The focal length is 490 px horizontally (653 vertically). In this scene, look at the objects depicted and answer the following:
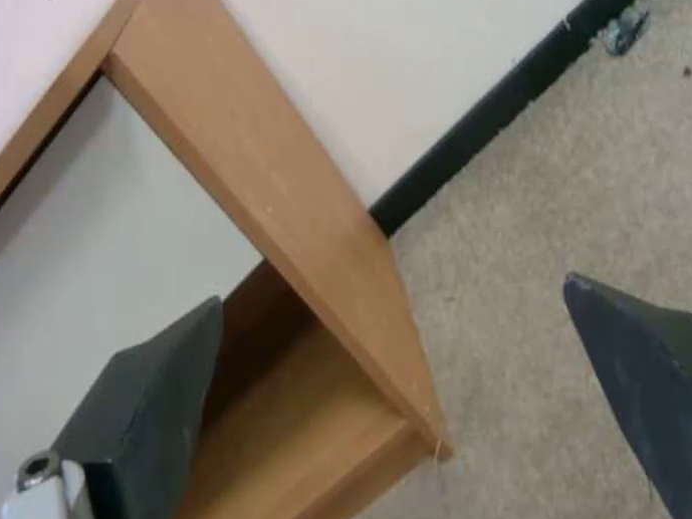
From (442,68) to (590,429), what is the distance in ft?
1.393

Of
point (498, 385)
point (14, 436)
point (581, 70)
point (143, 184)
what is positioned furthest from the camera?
point (581, 70)

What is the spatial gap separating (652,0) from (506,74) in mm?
206

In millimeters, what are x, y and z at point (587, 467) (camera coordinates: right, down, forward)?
(221, 143, 440)

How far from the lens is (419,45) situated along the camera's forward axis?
2.252 feet

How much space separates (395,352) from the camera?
530 millimetres

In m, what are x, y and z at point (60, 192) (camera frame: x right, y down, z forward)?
(-0.200, -0.036, 0.347)

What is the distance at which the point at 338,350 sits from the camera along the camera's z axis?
616 mm

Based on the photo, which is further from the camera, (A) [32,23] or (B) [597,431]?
(A) [32,23]

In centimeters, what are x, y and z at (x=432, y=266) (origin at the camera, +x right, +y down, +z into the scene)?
(12.2, 0.7, 69.0)

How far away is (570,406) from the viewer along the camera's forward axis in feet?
1.563

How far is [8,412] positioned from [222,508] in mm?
270

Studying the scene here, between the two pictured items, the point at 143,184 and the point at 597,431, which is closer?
the point at 143,184

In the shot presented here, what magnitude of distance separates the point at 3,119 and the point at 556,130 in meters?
0.730

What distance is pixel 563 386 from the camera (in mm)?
489

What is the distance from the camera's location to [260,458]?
24.15 inches

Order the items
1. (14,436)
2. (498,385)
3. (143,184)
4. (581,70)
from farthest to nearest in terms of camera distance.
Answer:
(581,70), (498,385), (14,436), (143,184)

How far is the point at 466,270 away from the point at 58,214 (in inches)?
18.50

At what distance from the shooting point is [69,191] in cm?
34.7

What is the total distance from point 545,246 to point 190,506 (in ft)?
1.710

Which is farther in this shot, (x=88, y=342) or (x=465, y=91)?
(x=465, y=91)

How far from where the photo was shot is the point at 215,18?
0.550 metres

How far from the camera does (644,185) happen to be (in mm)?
537
